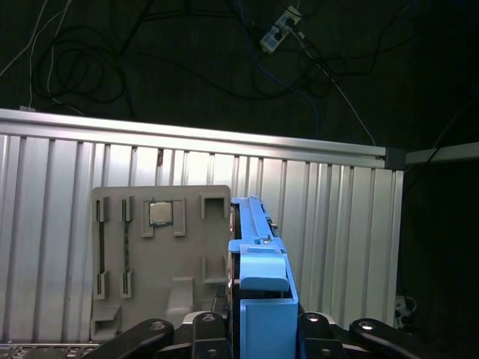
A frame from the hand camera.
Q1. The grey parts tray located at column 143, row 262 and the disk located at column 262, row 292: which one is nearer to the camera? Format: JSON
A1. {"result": "disk"}

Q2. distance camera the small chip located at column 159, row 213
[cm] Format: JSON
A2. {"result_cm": 44}

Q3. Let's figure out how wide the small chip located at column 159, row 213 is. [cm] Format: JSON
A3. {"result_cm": 3}

